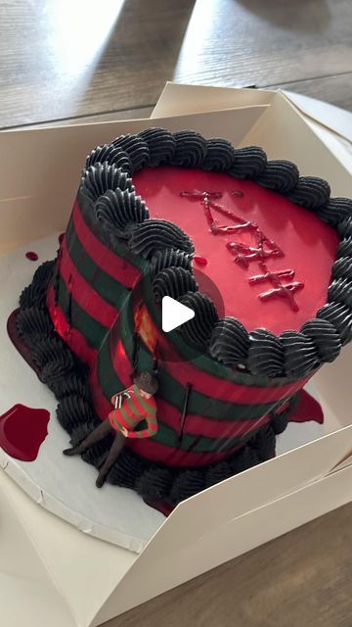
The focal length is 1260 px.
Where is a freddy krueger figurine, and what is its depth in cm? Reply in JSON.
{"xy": [124, 421], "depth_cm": 91.0}
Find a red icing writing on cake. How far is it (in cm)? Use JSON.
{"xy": [247, 250], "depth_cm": 93.4}
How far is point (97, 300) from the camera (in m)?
0.955
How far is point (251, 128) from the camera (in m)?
1.158
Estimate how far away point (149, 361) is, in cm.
89.1
